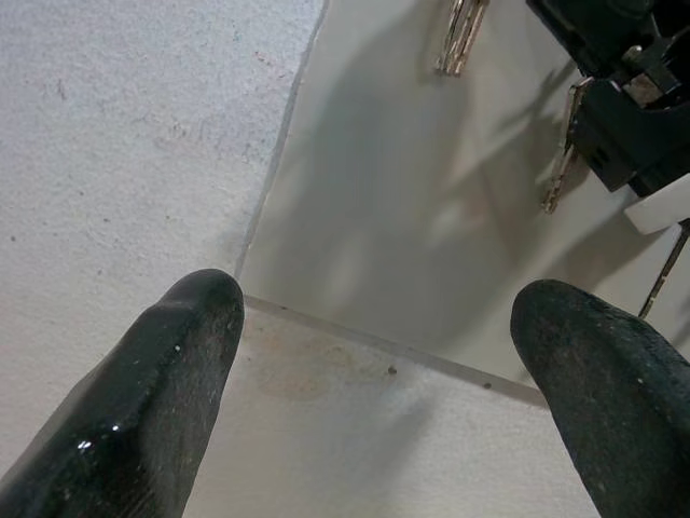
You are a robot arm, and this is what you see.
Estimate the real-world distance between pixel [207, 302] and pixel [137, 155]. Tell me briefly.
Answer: Pixel [207, 302] and pixel [137, 155] sit about 0.137 meters from each other.
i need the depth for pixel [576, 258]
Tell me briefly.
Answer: The distance from the camera to pixel [576, 258] is 0.201 meters.
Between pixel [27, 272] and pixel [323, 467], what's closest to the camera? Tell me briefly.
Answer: Of pixel [27, 272] and pixel [323, 467], the lower depth value goes to pixel [27, 272].
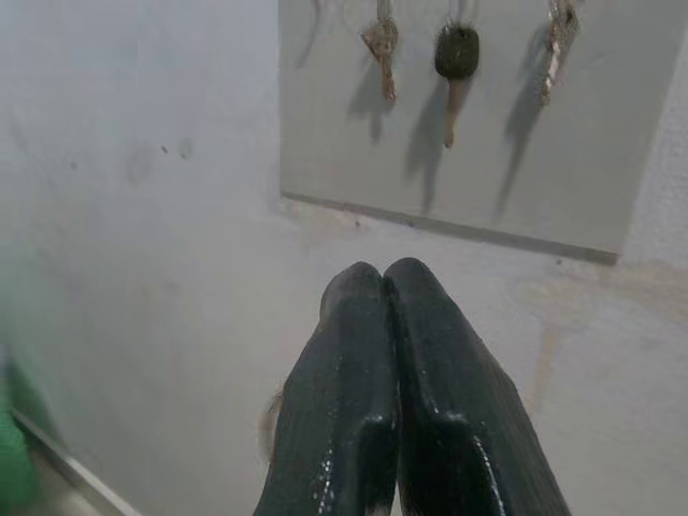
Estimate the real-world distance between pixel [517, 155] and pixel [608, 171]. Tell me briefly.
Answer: Pixel [517, 155] and pixel [608, 171] sit about 0.055 meters from each other.
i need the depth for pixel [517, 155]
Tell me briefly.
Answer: The distance from the camera to pixel [517, 155] is 0.292 meters.
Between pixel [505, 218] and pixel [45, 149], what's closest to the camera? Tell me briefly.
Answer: Of pixel [505, 218] and pixel [45, 149], the lower depth value goes to pixel [505, 218].
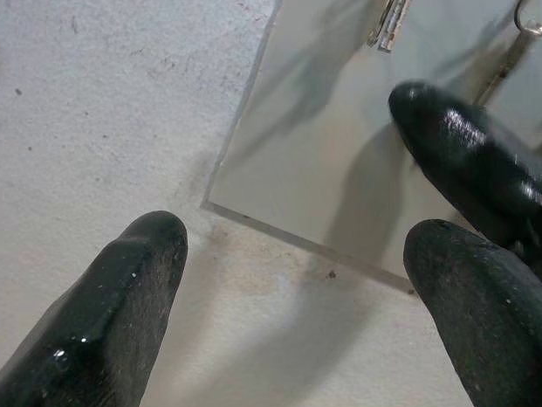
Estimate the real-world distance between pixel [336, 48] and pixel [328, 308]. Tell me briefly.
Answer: Pixel [336, 48] and pixel [328, 308] sit about 0.155 meters from each other.
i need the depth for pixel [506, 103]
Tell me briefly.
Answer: The distance from the camera to pixel [506, 103] is 0.172 meters.
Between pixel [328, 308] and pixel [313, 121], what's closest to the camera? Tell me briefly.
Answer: Of pixel [328, 308] and pixel [313, 121], the lower depth value goes to pixel [313, 121].
